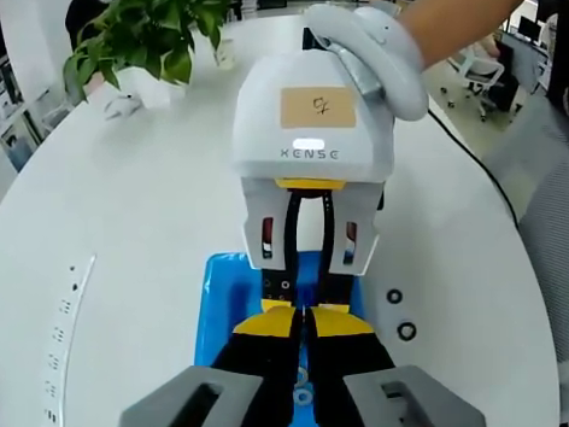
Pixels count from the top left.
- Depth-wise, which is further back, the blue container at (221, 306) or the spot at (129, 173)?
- I think the spot at (129, 173).
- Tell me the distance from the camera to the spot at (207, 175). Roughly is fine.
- Its depth is about 346 millimetres.
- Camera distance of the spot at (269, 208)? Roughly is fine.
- It's 151 millimetres away.
